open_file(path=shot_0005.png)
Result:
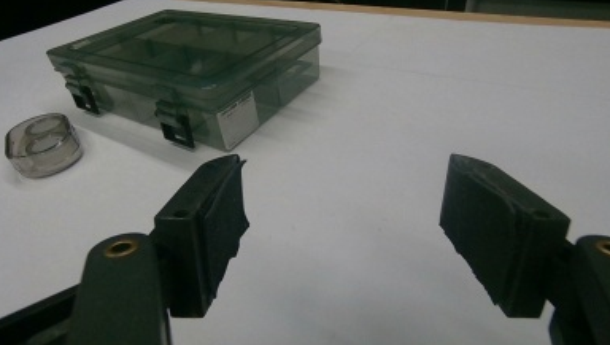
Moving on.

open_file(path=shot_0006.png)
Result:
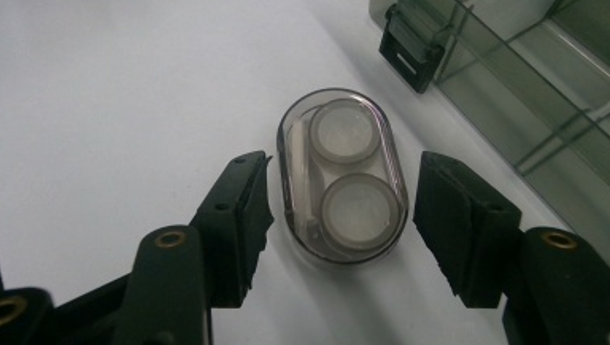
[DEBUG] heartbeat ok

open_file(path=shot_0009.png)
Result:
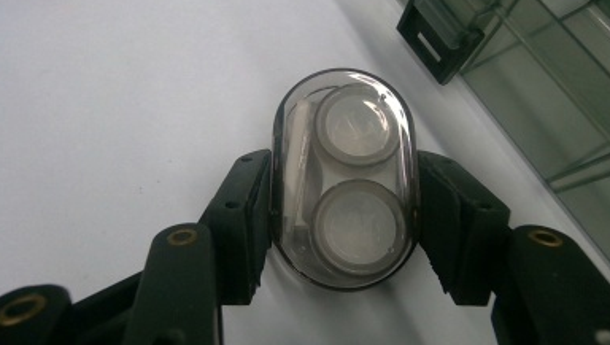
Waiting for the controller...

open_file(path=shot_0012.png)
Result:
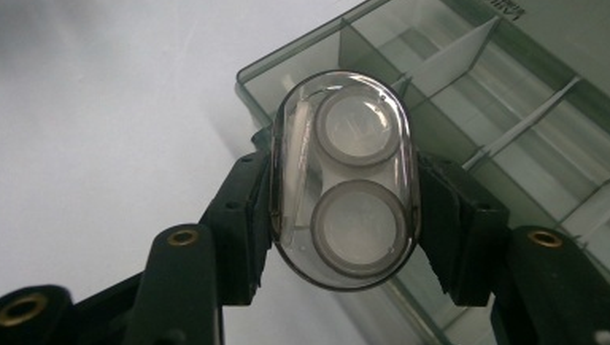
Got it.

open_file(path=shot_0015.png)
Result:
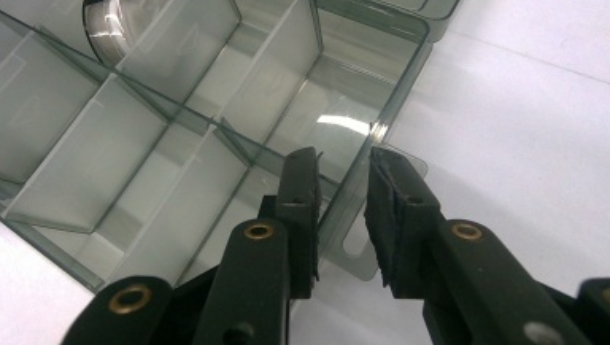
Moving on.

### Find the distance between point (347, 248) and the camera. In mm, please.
137 millimeters

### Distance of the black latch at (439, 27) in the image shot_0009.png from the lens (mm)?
101 millimeters

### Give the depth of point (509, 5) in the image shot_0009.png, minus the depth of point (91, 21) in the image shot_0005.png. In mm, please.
-462 millimeters

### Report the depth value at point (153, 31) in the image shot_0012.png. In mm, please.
231 millimeters

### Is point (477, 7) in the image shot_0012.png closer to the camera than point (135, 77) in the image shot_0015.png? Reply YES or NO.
NO

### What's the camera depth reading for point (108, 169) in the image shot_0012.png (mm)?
192 millimeters

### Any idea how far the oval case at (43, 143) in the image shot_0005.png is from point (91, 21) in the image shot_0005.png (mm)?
406 millimeters

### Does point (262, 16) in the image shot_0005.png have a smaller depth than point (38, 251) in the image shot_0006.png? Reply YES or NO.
NO

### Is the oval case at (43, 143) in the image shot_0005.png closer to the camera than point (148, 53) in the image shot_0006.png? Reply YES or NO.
NO

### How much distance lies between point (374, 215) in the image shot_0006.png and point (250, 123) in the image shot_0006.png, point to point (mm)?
68 millimeters

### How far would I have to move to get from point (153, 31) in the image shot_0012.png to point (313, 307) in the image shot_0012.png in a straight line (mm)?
202 millimeters

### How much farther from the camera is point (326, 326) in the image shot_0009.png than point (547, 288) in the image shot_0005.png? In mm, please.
31 millimeters

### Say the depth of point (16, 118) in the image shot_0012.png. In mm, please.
208 millimeters

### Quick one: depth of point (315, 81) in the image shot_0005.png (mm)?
306 millimeters

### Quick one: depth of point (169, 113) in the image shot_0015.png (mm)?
157 millimeters

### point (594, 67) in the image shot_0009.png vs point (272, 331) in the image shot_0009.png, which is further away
Point (272, 331) in the image shot_0009.png

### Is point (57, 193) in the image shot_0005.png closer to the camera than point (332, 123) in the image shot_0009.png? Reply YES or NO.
NO

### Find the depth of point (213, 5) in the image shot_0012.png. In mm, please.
238 millimeters

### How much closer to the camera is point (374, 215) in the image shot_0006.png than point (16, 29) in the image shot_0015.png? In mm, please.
41 millimeters

